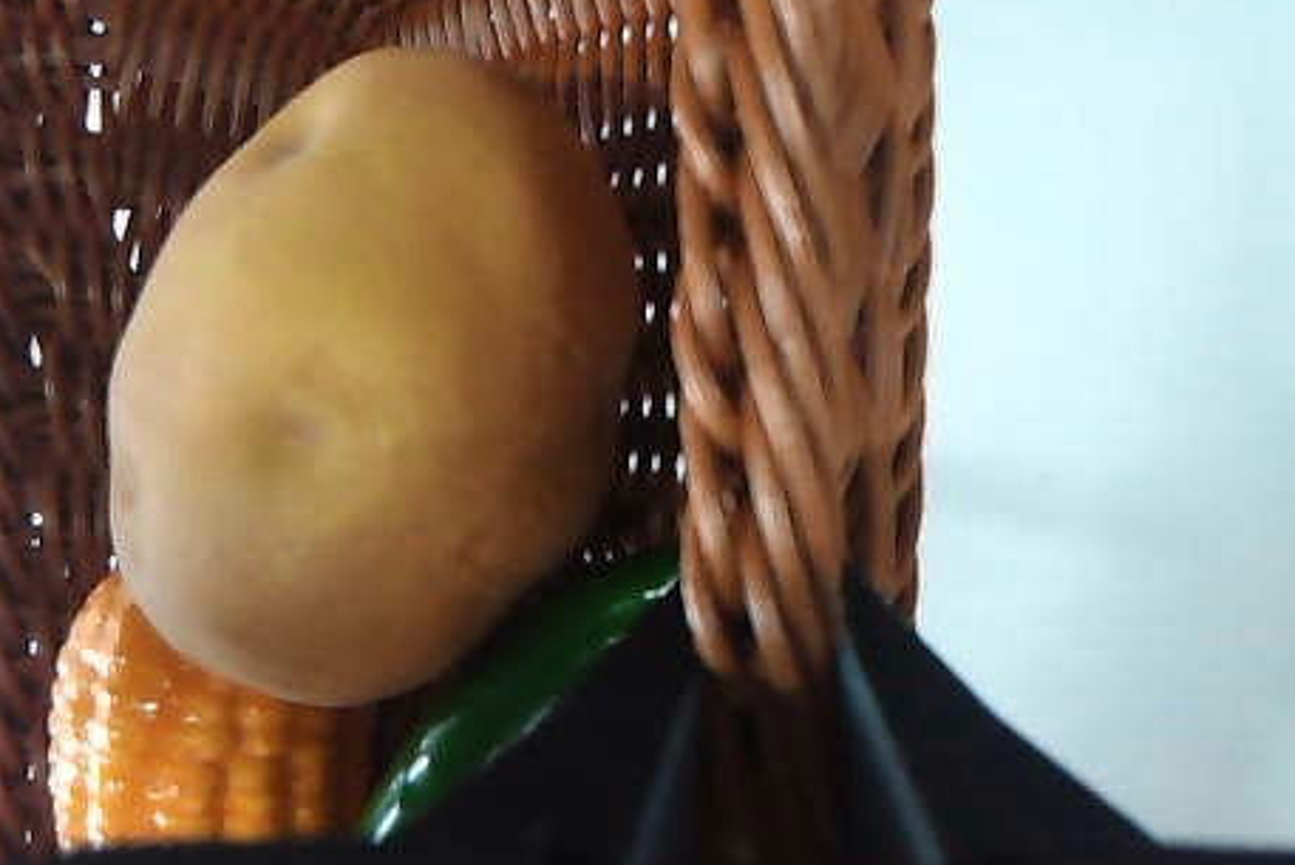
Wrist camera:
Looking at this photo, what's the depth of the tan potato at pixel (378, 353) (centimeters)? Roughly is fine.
That's 16 centimeters.

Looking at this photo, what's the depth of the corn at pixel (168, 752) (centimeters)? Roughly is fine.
That's 18 centimeters.

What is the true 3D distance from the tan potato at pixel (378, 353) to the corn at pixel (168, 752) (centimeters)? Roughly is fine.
Straight line: 7 centimeters.

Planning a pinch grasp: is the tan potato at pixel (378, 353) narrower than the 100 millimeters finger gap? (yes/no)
yes

